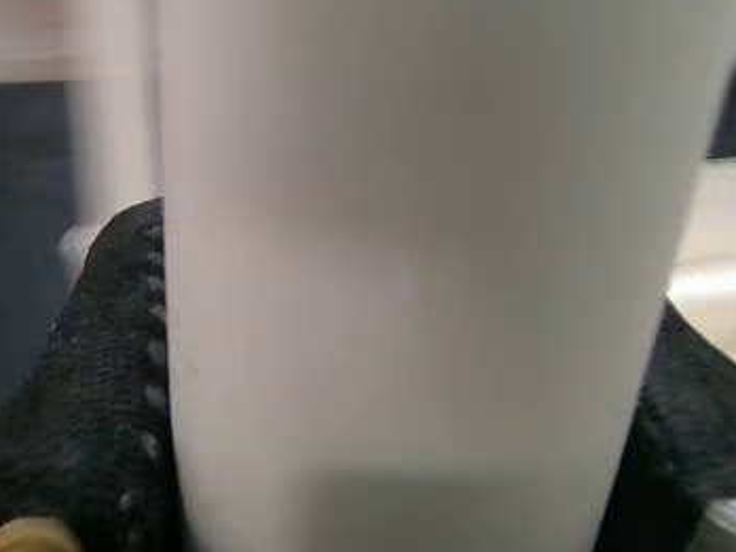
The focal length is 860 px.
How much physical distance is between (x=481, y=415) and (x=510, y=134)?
19 mm

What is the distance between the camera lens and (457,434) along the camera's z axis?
0.182 ft

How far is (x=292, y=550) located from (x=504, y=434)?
1.6 cm

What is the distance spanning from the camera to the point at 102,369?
6.0 cm

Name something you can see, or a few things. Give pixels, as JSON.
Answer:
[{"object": "white table leg", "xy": [434, 172]}]

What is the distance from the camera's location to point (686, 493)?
0.060 metres

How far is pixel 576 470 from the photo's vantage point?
0.059 metres

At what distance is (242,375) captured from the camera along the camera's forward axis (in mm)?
55

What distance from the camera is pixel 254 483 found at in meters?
0.057

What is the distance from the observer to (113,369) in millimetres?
60

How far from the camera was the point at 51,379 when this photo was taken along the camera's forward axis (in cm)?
6.1

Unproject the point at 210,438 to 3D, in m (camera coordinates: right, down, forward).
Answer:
(-0.011, 0.011, 0.057)

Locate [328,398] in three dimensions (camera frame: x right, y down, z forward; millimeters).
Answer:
(-3, 8, 54)
